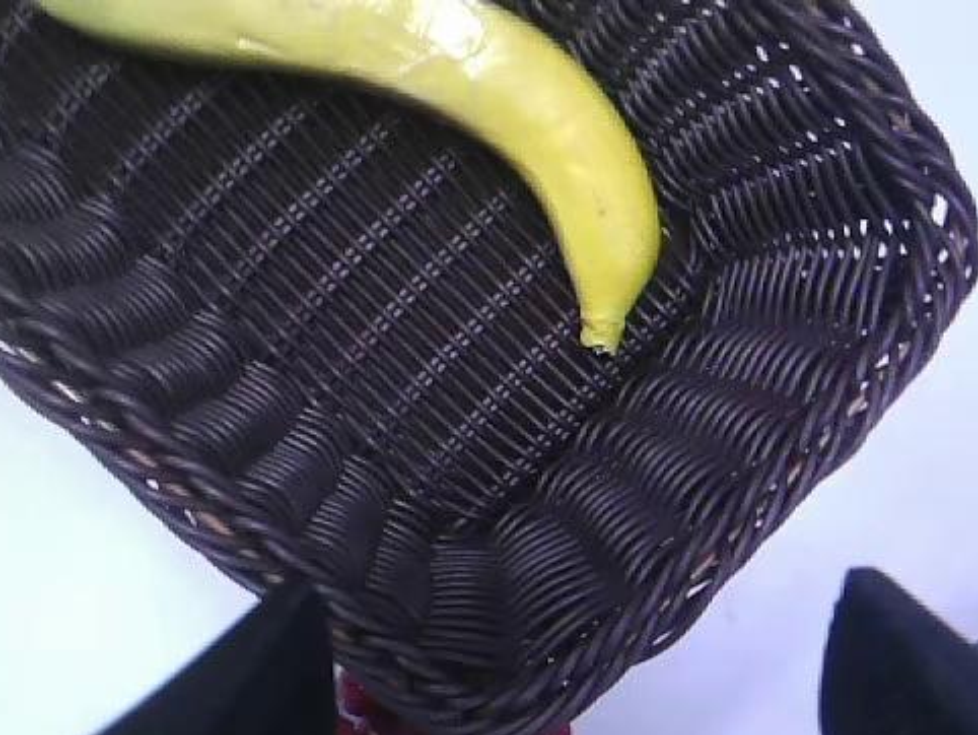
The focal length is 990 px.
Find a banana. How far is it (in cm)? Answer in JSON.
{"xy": [463, 59], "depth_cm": 27.8}
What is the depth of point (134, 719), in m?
0.087
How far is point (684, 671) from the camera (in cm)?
34.3
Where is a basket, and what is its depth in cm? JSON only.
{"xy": [283, 295], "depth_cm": 30.1}
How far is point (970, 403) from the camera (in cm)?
34.9
